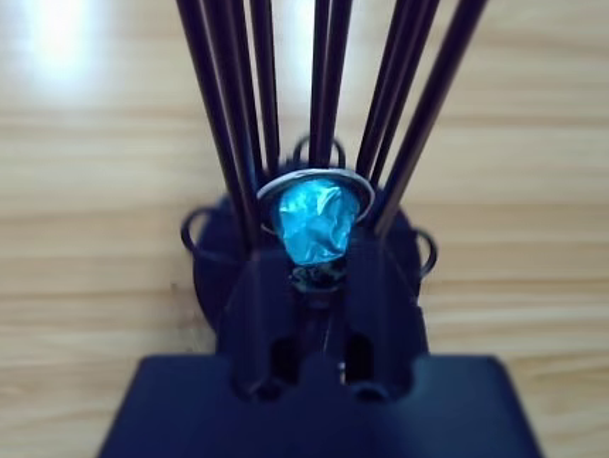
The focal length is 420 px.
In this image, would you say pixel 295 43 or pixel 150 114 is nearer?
pixel 150 114

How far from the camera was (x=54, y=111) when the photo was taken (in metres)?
0.233

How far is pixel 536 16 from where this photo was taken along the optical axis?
0.290 meters

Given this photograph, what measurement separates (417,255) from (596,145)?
14.6 centimetres

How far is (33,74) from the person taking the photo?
0.241 m

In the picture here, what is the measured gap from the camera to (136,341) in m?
0.191

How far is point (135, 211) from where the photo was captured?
21.5cm

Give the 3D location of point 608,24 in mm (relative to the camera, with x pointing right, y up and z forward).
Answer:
(211, 142, 293)

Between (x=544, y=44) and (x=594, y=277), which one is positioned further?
(x=544, y=44)

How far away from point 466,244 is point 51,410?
0.212 meters

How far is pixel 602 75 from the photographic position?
10.84 inches

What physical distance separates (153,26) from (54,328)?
0.179 metres

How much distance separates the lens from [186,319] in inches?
7.73

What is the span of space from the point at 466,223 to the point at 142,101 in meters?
0.190

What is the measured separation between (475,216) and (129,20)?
23.0 cm

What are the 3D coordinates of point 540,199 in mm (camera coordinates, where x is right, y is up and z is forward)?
(134, 17, 237)

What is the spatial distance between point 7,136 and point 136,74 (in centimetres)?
7.4

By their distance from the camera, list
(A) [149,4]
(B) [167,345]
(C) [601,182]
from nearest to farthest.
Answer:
(B) [167,345], (C) [601,182], (A) [149,4]

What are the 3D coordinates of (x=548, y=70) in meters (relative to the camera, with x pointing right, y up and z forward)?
(0.158, 0.102, 0.273)

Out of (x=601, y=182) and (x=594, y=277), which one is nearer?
(x=594, y=277)

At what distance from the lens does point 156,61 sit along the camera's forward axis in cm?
25.0

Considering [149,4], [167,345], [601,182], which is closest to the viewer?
[167,345]

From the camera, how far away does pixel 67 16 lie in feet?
0.844
